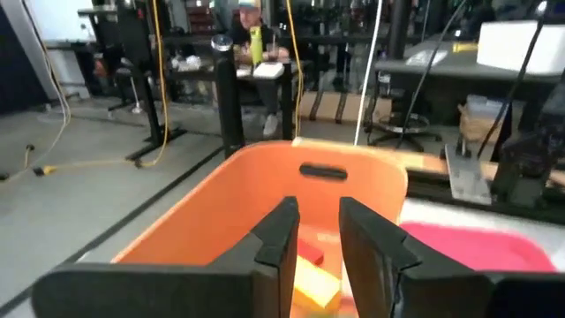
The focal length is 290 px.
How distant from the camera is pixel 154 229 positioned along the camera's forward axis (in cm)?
21.5

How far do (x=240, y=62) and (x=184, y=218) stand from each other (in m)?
1.980

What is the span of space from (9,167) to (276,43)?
2543 mm

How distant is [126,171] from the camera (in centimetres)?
236.4

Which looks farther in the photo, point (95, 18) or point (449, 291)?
point (95, 18)

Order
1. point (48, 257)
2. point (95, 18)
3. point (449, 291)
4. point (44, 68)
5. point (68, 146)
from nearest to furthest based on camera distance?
point (449, 291), point (48, 257), point (95, 18), point (68, 146), point (44, 68)

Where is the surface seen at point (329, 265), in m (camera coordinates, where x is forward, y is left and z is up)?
(0.327, -0.051, -0.118)

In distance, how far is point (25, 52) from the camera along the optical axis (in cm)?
354.4

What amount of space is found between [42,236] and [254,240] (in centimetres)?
220.7

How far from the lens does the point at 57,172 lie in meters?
2.378

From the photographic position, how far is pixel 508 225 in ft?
1.251

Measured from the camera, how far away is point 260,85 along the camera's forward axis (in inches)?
81.48

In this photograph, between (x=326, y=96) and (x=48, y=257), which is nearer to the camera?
(x=48, y=257)

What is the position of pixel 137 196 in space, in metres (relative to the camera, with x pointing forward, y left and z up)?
(2.046, 1.064, -0.248)

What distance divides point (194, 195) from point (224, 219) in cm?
6.0

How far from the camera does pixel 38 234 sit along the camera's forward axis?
5.597 ft

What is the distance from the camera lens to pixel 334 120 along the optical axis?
10.521 ft

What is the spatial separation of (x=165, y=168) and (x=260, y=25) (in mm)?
1387

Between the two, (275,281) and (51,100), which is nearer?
(275,281)

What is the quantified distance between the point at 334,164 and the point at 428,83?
1.642ft

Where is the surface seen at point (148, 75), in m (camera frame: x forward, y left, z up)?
(2.049, 0.983, 0.624)

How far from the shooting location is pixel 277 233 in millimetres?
75

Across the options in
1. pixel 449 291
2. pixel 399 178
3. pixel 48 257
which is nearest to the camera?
pixel 449 291
